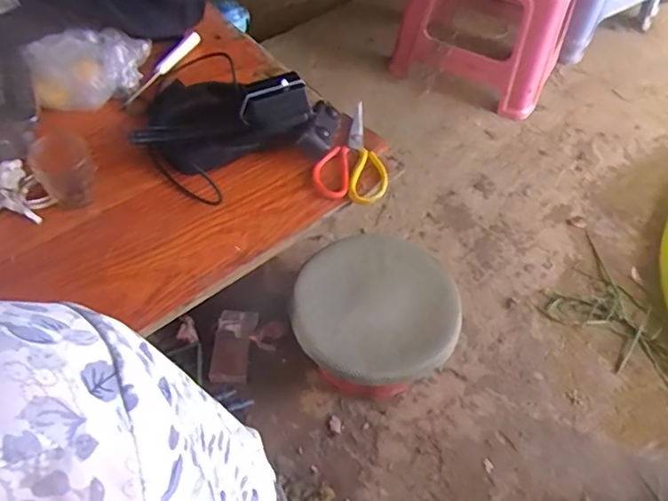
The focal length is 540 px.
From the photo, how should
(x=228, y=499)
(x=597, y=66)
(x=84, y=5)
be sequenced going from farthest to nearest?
(x=597, y=66) → (x=84, y=5) → (x=228, y=499)

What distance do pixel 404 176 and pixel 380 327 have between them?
45.3 centimetres

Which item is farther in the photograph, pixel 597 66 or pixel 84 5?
pixel 597 66

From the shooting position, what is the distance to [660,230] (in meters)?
1.068

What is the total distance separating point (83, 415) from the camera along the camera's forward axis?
0.143 m

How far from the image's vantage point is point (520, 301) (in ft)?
3.130

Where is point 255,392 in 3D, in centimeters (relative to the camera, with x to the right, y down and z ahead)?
(-12.0, 21.6, 82.4)

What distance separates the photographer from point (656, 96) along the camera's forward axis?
50.64 inches

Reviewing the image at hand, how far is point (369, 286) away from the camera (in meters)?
0.785

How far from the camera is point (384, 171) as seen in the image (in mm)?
760

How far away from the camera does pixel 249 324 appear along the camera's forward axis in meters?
0.881

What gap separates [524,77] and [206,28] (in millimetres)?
690

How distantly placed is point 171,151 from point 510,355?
0.613 metres

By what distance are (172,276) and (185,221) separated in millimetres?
83

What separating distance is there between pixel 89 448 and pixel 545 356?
85.9 centimetres

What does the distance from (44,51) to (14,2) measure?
72 millimetres

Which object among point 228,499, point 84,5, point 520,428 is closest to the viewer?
point 228,499

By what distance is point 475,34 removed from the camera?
145.6 cm

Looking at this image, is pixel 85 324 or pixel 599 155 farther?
pixel 599 155

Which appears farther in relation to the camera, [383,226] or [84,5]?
[383,226]

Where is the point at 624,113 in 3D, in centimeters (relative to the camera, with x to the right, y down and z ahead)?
(67.2, -31.7, 124.9)

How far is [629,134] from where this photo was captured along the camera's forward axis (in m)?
1.216

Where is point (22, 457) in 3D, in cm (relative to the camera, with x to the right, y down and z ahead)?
(-7.3, 4.9, 12.7)
